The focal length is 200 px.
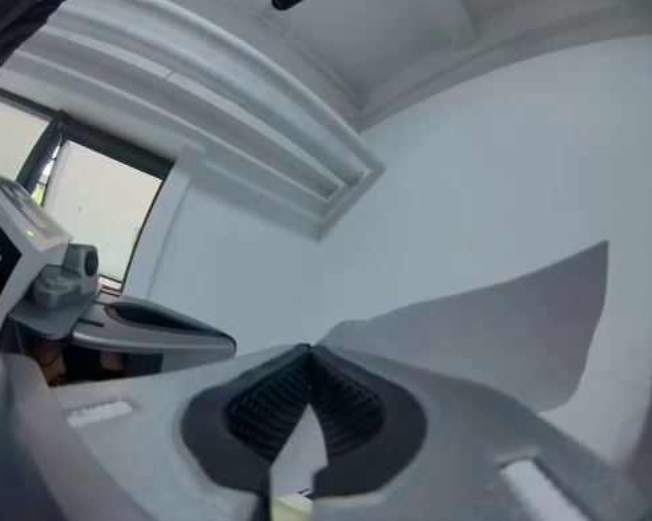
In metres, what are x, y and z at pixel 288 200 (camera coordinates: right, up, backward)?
(-0.263, 0.426, -1.352)

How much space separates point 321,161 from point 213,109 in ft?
2.449

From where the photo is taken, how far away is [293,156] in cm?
123.9

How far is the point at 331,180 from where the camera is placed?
1.453m

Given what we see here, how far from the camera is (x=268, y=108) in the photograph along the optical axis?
87.2cm

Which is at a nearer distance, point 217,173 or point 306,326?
point 217,173

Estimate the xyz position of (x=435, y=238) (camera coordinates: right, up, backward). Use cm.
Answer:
(50.6, 9.5, -87.4)

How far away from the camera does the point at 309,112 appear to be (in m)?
0.883

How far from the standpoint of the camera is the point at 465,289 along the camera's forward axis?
723 millimetres

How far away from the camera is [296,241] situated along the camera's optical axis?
137.9 centimetres

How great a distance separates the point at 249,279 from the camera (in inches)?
44.28

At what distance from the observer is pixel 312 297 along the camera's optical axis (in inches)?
52.88

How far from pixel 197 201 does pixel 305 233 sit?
754 millimetres

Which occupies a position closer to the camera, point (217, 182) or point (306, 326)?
point (217, 182)

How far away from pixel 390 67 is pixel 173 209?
2363mm

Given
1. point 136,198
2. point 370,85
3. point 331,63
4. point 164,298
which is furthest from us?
point 370,85

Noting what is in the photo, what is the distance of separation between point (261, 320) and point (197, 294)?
0.411 metres

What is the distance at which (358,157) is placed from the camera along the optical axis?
1.157 metres

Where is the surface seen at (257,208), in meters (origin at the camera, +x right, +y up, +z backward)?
(-0.428, 0.330, -1.187)

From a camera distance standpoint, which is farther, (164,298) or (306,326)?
(306,326)

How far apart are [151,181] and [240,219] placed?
0.726 m

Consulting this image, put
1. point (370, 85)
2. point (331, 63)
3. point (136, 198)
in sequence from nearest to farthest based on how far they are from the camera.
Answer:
point (136, 198), point (331, 63), point (370, 85)

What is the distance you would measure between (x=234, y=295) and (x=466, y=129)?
62.68 inches
